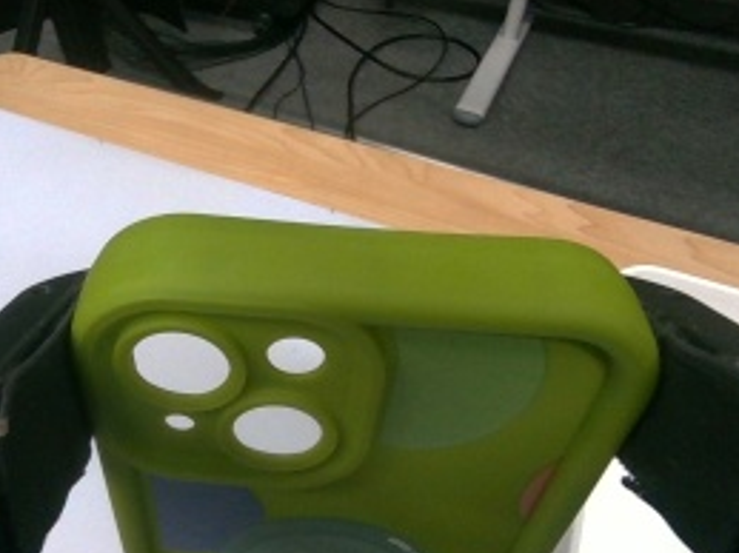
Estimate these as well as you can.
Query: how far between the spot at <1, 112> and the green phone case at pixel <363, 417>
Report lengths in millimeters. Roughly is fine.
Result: 530
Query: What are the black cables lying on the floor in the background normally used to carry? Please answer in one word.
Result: Electricity
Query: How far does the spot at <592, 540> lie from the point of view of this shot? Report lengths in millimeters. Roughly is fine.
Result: 311
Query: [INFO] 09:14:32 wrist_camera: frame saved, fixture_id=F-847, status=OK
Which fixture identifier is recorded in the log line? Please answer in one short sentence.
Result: The recorded fixture identifier is F-847.
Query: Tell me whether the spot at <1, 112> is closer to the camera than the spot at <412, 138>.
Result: Yep.
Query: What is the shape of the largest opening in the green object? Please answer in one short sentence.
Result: The largest opening is round, appearing as an oval from this angle.
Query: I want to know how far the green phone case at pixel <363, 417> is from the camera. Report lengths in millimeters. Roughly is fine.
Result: 79
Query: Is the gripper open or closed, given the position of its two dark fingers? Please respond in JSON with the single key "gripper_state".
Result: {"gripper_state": "open"}
